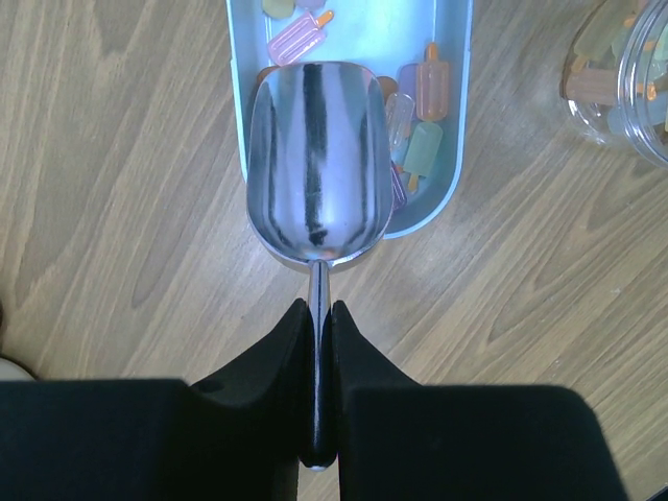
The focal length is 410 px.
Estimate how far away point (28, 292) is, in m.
0.281
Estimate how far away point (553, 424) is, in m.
0.032
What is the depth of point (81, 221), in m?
0.258
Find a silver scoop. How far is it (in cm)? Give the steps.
Pixel: (318, 156)
Endpoints: (319, 63), (319, 468)
Size in the image = 468 - 63 = 405 px
True size ≈ 11.1 cm
Depth = focal length · true size / size in the image = 410 · 11.1 / 405 = 11.2 cm
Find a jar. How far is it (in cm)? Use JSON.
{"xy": [616, 70], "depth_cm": 19.3}
